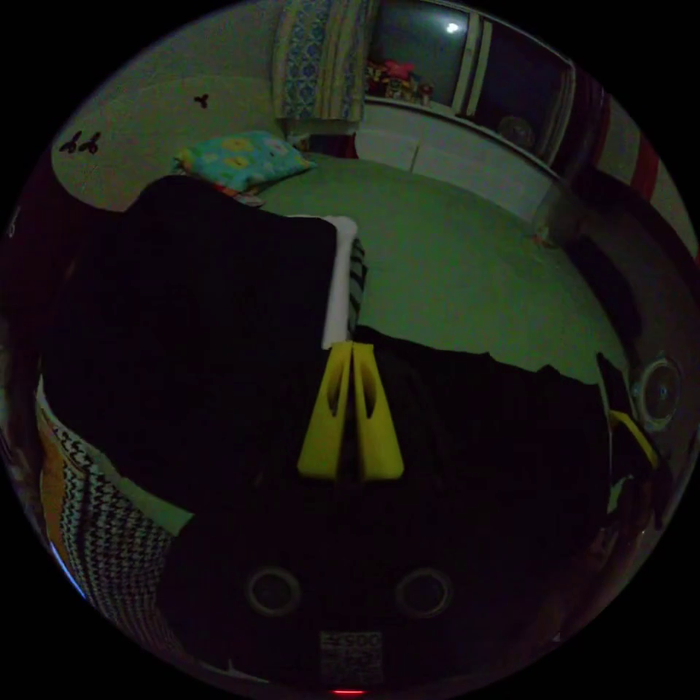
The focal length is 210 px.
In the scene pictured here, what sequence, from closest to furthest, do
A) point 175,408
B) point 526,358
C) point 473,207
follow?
point 175,408
point 526,358
point 473,207

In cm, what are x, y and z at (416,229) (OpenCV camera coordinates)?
(23.0, -47.6, 66.0)

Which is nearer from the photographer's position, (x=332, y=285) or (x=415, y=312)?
(x=332, y=285)

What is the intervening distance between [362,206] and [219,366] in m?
0.845

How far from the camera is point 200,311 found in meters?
0.181

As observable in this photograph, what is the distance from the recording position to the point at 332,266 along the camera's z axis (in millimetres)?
295

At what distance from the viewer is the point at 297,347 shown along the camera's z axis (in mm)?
229

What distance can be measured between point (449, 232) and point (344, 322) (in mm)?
731

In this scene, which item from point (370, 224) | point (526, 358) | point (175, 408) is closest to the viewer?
point (175, 408)

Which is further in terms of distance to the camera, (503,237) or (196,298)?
(503,237)

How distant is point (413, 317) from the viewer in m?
0.438

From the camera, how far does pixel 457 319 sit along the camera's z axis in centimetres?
45.2

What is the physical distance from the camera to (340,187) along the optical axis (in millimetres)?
835

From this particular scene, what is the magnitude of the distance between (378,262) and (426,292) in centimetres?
15.3

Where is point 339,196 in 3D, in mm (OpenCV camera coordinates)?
(-72, -726, 762)

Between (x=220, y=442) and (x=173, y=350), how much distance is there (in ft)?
0.333

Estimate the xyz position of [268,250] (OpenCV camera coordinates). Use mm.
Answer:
(-124, -152, 256)

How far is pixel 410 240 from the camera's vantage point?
608 mm

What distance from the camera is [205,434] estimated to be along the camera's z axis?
0.508 feet

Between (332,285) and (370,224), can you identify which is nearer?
(332,285)

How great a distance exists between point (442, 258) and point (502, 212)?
133.1 cm

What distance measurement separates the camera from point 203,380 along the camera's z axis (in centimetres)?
17.0

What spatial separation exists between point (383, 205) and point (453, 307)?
2.034 feet
